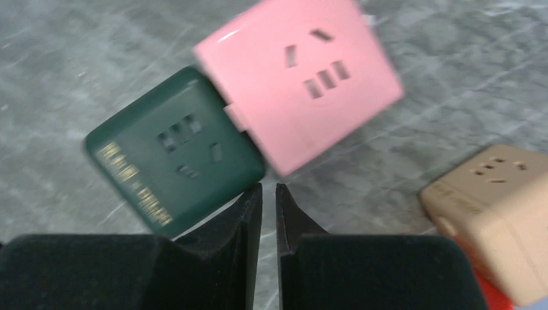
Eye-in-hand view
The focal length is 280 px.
The dark green cube adapter stays put; if you carried the pink cube socket there, would you move it right or left across the image? Answer: Left
is the dark green cube adapter less than 9 cm across
Write 1 for yes and 0 for no. Answer: 1
Considering only the image's vertical axis, to reach the dark green cube adapter, which way does the pink cube socket need to move? Answer: Down
